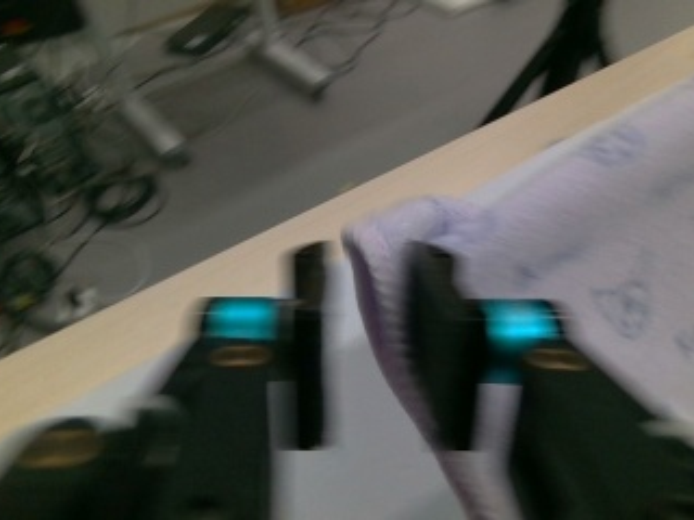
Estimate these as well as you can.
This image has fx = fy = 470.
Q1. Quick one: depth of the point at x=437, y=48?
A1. That's 185.5 cm.

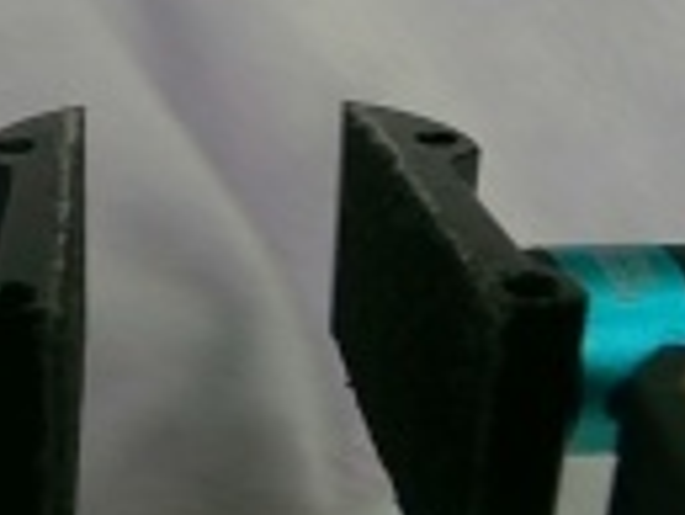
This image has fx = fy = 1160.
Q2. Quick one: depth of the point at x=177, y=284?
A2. That's 14.4 cm.

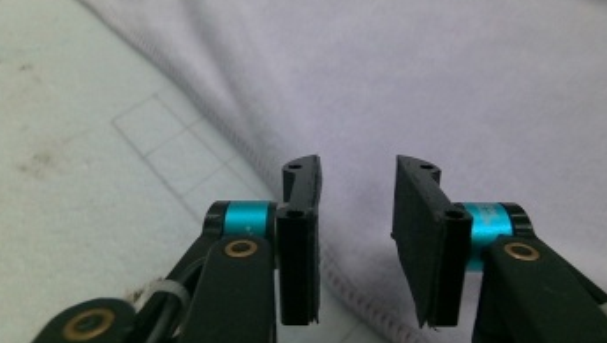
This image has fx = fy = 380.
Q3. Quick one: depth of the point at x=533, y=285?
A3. That's 5.9 cm.

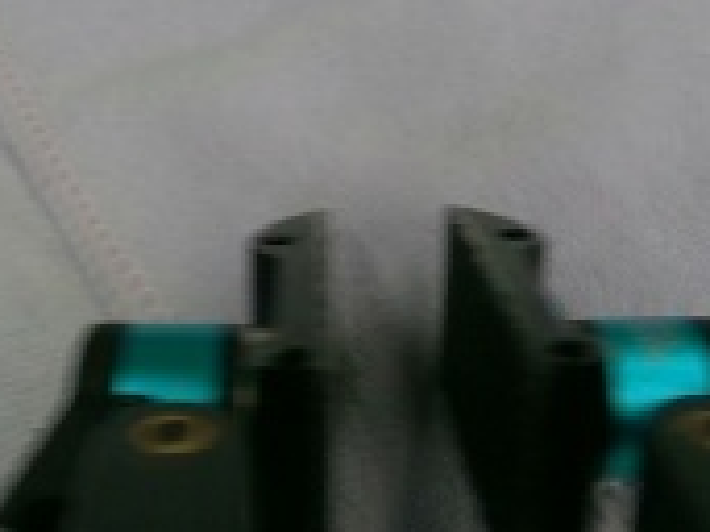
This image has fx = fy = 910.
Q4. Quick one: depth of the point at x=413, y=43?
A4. That's 13.2 cm.

